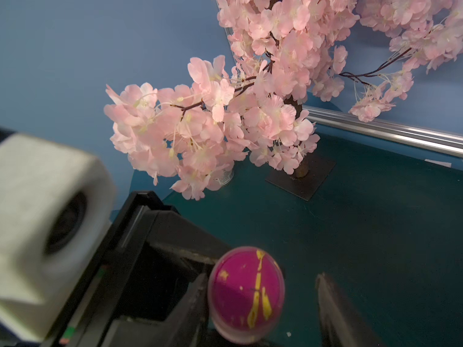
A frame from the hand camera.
What is the depth value of the magenta paint jar, in inches? No need to be exact. Just the number.
=> 3
